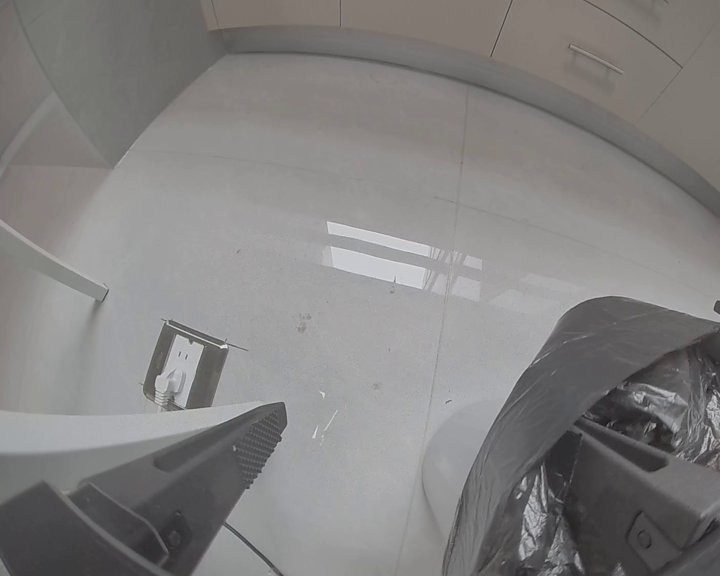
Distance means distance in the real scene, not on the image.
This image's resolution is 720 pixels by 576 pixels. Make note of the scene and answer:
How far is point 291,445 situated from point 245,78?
833mm

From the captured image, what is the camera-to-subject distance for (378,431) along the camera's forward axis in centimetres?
31.1

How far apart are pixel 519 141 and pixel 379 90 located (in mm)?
357

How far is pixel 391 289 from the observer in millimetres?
377

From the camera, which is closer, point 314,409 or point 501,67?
point 314,409

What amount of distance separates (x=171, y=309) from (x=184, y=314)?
0.03 metres

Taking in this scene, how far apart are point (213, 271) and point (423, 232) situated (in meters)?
0.33

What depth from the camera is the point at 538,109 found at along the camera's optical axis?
552 mm

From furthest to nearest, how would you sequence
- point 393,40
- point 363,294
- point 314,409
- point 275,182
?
point 393,40 → point 275,182 → point 363,294 → point 314,409

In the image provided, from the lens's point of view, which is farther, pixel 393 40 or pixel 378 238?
pixel 393 40

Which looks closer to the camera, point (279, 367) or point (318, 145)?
point (279, 367)

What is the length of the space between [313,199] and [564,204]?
50.0cm

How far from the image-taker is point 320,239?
406 millimetres

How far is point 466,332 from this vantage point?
0.35 meters

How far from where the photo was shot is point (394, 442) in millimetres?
306

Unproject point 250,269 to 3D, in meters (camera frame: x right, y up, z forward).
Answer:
(-0.164, 0.027, 0.390)

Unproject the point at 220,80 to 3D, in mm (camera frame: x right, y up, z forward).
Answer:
(-412, 562, 581)

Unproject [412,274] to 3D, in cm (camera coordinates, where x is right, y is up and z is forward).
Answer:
(7.7, 1.9, 38.4)

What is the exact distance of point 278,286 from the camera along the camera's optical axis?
14.99 inches

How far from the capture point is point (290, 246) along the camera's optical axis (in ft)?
1.32

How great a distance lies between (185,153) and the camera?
481 mm

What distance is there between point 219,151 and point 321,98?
25.8 cm

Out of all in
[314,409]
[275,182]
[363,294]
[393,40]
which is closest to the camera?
[314,409]
